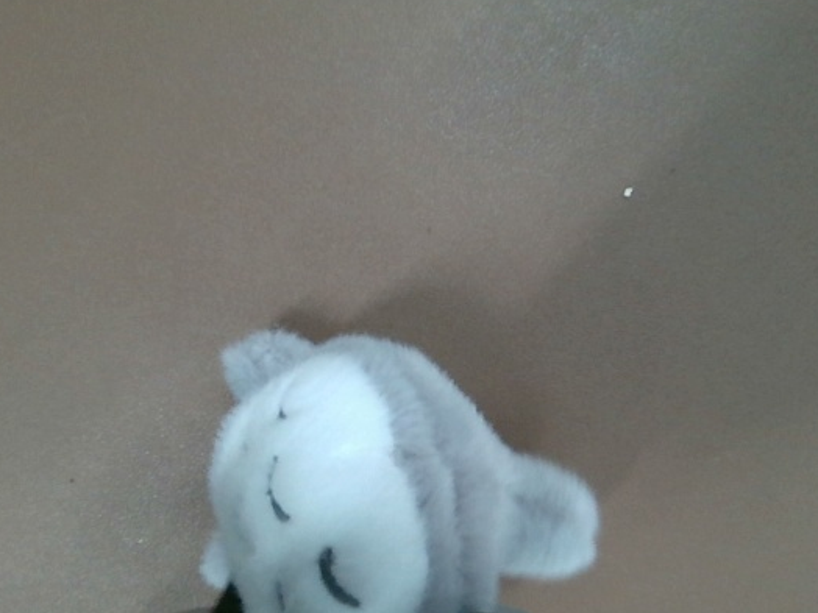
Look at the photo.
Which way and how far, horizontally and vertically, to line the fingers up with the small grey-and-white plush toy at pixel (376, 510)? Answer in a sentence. Before approaching the small grey-and-white plush toy at pixel (376, 510), the arm must first move 0.7 centimeters right and 3.4 centimeters up.
